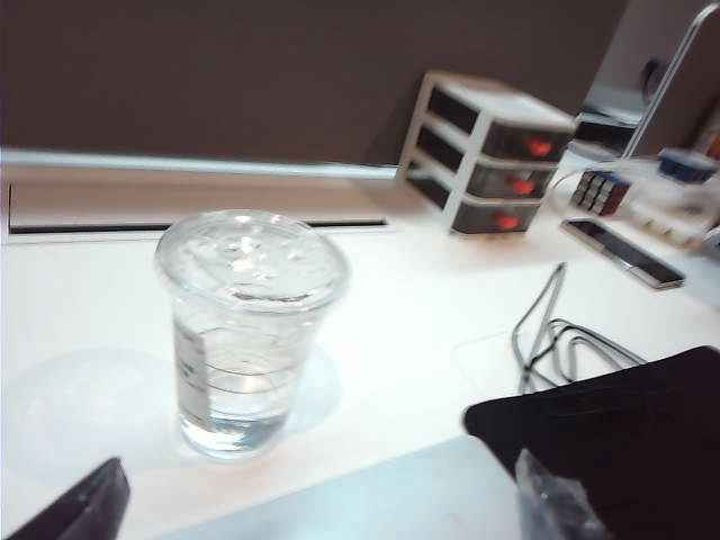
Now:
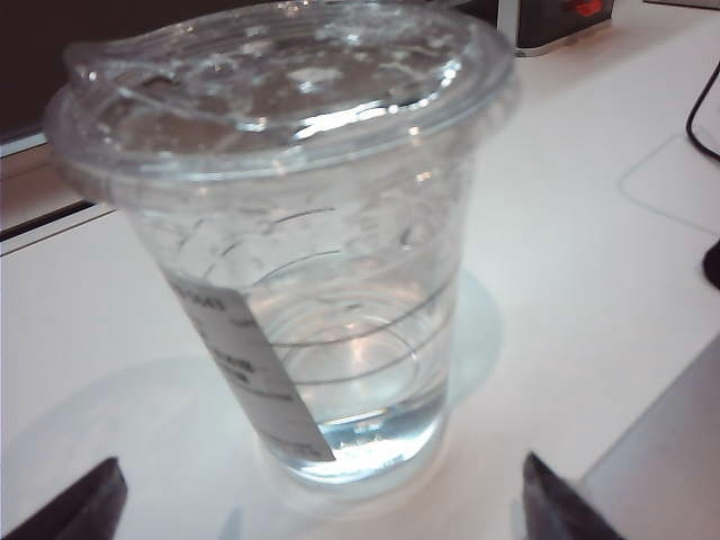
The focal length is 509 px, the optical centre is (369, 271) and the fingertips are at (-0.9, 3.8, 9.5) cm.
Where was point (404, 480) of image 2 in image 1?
[245, 459]
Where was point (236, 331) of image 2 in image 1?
[194, 353]
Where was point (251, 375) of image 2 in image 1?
[191, 374]
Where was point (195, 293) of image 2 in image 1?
[184, 332]
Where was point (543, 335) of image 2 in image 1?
[355, 413]
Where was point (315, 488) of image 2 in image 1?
[196, 448]
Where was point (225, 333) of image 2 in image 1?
[189, 352]
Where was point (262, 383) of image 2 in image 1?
[194, 379]
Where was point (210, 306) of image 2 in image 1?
[188, 339]
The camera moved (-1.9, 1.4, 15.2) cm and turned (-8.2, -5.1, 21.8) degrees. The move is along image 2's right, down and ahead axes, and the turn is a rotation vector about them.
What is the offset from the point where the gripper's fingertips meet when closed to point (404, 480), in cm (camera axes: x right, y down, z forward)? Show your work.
Match in image 1: (245, 459)
Lens distortion: small
With the camera's turn undone = (245, 459) rotated by (8.2, 5.1, -21.8) degrees = (356, 402)
Parallax in y = 402 - 480 = -78 px
Pixels from centre = 402 - 271 = 131 px
Depth = (focal length × move down - pixels from centre × move ahead) / parallax = (509 × 1.4 - 131 × 15.2) / (-78) = (712.6 - 1991.2) / (-78) = -1278.6 / (-78) = 16.4 cm
Right of the camera = (x - centre x) × depth / focal length = (404 - 369) × 16.4 / 509 = 1.1 cm
Down from the camera = (y - centre y) × depth / focal length = (480 - 271) × 16.4 / 509 = 6.7 cm
From the fingertips = (right, down, depth) - fingertips = (1.1, 6.7, 16.4) - (-0.9, 3.8, 9.5) = (2.0, 2.9, 6.9) cm
If I closed now, would that point be between the fingertips? no
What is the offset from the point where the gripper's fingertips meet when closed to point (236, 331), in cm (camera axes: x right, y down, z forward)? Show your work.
Match in image 1: (194, 353)
Lens distortion: small, but there's too little parallax to triangulate reliably
Depth ≈ 10.2 cm
Right of the camera = (x - centre x) × depth / focal length = (236 - 369) × 10.2 / 509 = -2.7 cm
Down from the camera = (y - centre y) × depth / focal length = (331 - 271) × 10.2 / 509 = 1.2 cm
From the fingertips = (right, down, depth) - fingertips = (-2.7, 1.2, 10.2) - (-0.9, 3.8, 9.5) = (-1.8, -2.6, 0.7) cm
If I closed now, would that point be between the fingertips? no
